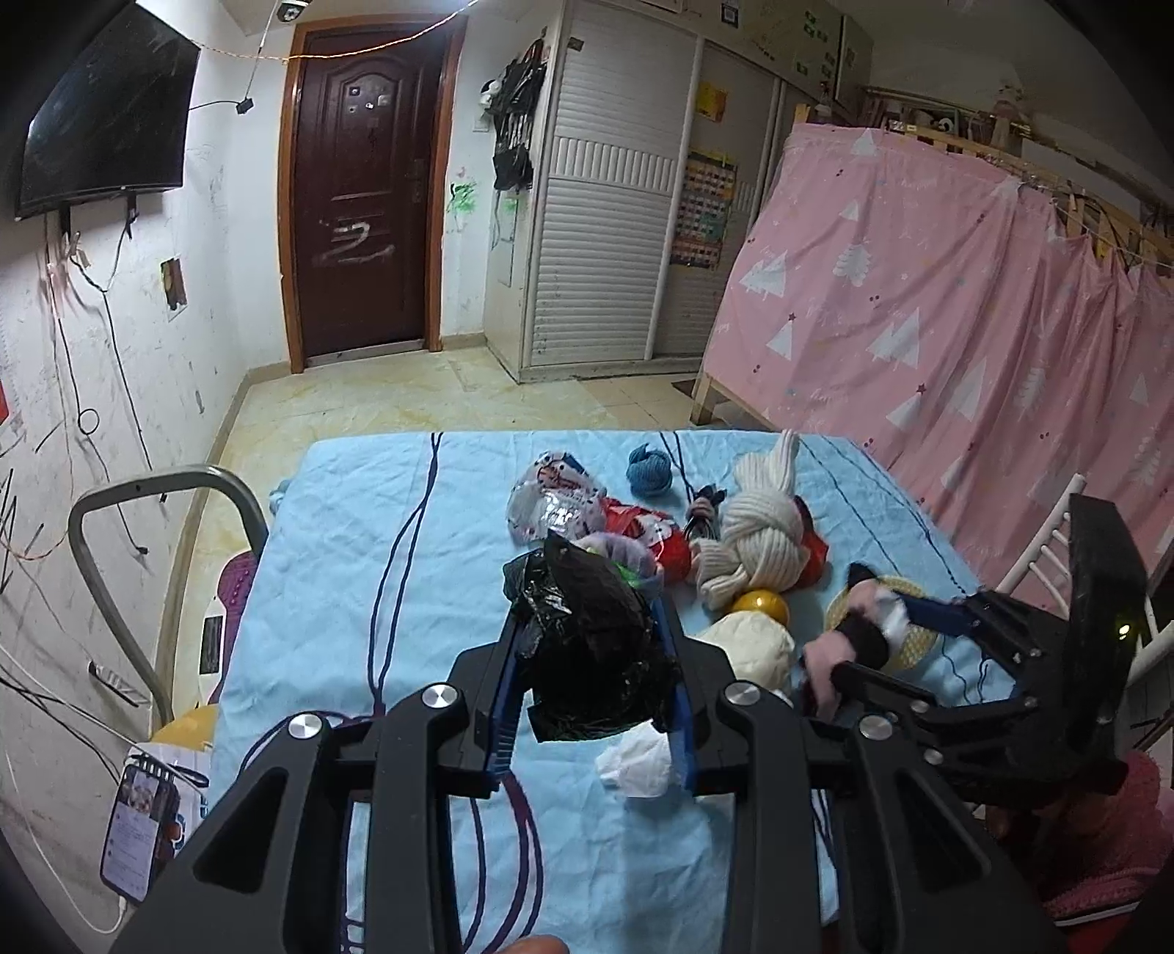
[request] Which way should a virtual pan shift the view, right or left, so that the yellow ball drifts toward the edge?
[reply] left
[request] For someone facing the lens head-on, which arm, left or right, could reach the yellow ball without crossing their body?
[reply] left
